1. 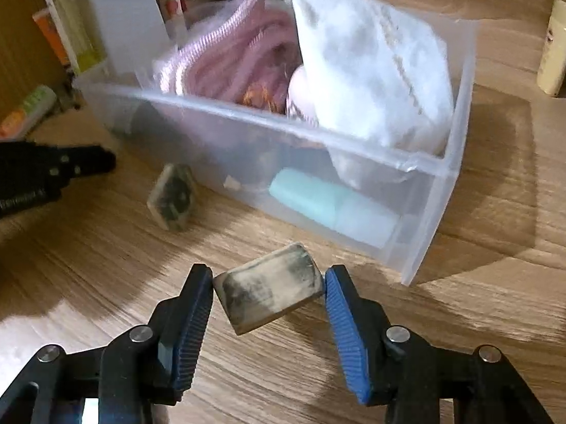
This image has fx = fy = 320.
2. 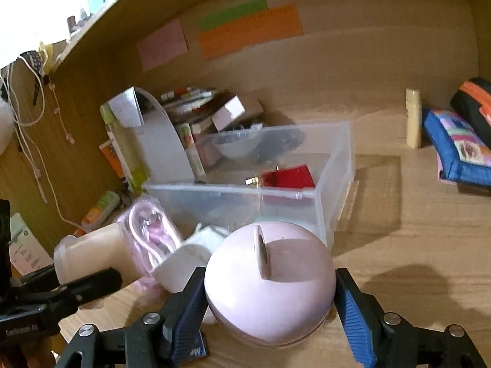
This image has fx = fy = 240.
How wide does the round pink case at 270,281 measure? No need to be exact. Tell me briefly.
About 0.06 meters across.
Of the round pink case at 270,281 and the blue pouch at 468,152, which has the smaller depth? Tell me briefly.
The round pink case is closer to the camera.
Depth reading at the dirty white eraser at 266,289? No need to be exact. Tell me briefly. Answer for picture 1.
It's about 0.12 meters away.
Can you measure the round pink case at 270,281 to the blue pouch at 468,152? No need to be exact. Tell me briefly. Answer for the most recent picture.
Somewhere around 0.28 meters.
